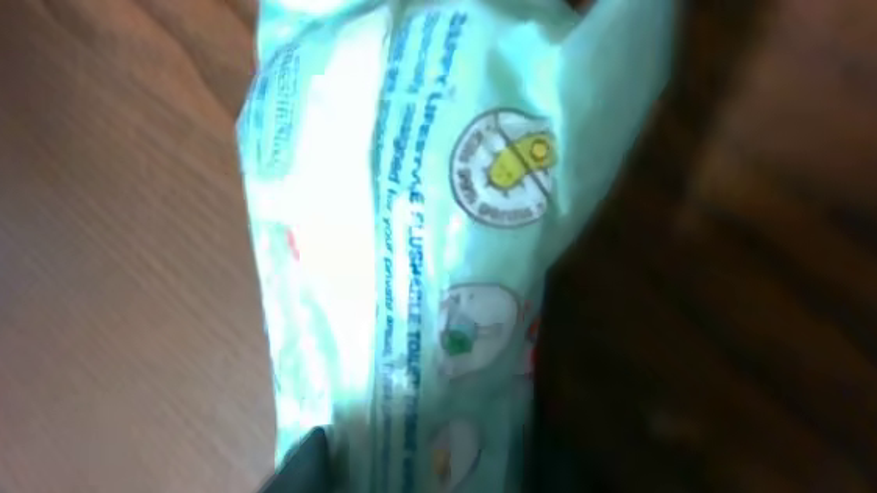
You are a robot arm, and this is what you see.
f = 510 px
Input: How far is the teal packet near 443,117 away from the round label near 506,145? Answer in a sentence.
Output: A string stretched from the teal packet near 443,117 to the round label near 506,145 would measure 0.8 cm.
Input: Guess how far the round label near 506,145 is from the lens. Answer in a sentence.
Output: Relative to the camera, the round label near 506,145 sits at a depth of 6.2 cm.
Input: camera to the teal packet distance pls
Answer in a sentence.
Output: The teal packet appears at a camera distance of 6.2 cm.
Input: For a two-finger grasp, how wide is the round label near 506,145? Answer in a sentence.
Output: The real width of the round label near 506,145 is roughly 1.2 cm.
